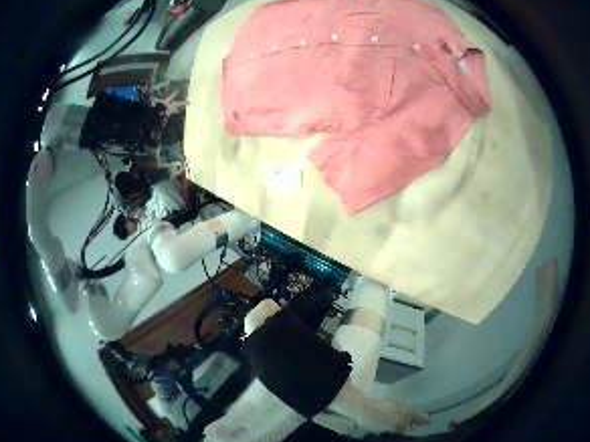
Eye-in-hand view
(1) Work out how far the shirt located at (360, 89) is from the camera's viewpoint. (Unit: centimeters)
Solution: 19.4 centimeters, roughly.
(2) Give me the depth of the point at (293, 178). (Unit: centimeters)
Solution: Estimated at 33.4 centimeters.
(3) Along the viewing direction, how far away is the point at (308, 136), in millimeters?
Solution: Looks like 281 millimeters.
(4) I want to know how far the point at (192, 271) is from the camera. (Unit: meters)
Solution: I'd say 1.510 meters.
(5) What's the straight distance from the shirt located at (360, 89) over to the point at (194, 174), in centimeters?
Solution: Just about 68.9 centimeters.
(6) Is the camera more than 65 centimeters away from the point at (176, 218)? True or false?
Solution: True.
